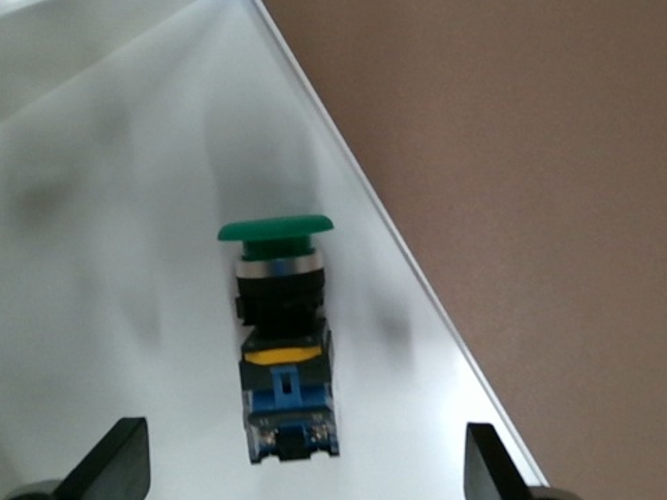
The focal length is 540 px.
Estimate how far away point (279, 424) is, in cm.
17.4
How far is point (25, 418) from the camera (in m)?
0.21
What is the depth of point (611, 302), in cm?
27.8
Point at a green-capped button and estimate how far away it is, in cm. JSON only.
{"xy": [281, 334], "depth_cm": 17.6}
